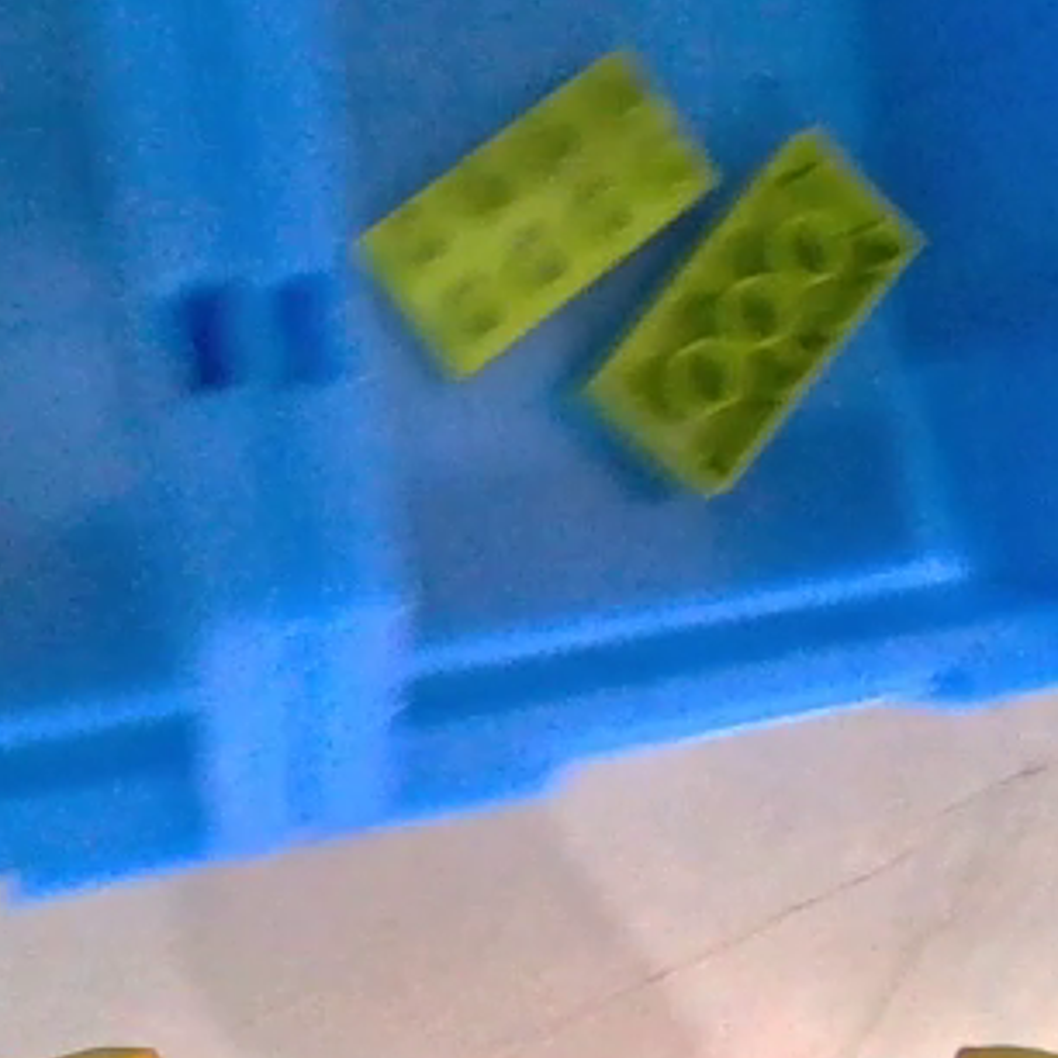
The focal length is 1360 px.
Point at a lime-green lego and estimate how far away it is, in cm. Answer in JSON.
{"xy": [592, 171], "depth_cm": 25.3}
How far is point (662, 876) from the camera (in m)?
0.277
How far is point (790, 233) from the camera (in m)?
0.257
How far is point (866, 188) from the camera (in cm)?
25.4
